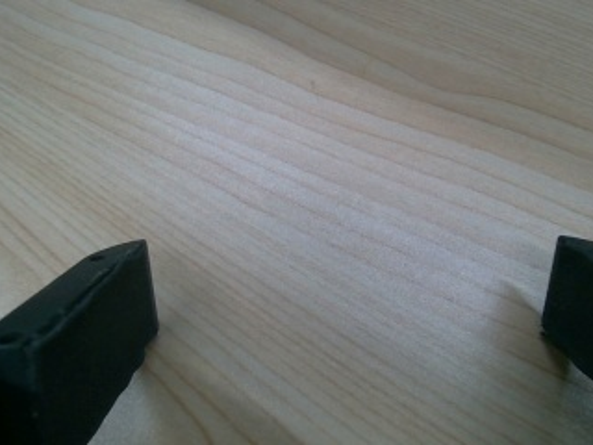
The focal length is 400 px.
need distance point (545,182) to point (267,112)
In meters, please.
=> 0.087
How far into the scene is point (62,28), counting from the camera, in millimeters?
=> 153
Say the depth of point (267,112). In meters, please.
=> 0.130
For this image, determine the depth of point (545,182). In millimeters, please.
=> 115
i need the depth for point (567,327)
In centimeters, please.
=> 7.6
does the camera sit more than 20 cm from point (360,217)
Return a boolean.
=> False
